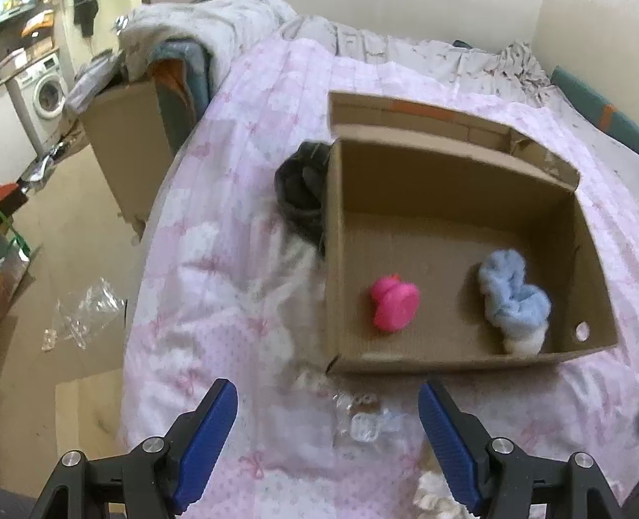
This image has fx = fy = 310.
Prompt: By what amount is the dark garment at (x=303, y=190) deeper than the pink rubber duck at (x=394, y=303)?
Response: 3.9 inches

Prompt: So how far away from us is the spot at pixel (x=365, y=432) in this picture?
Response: 8.0 inches

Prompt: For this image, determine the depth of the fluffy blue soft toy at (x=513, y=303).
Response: 10.4 inches

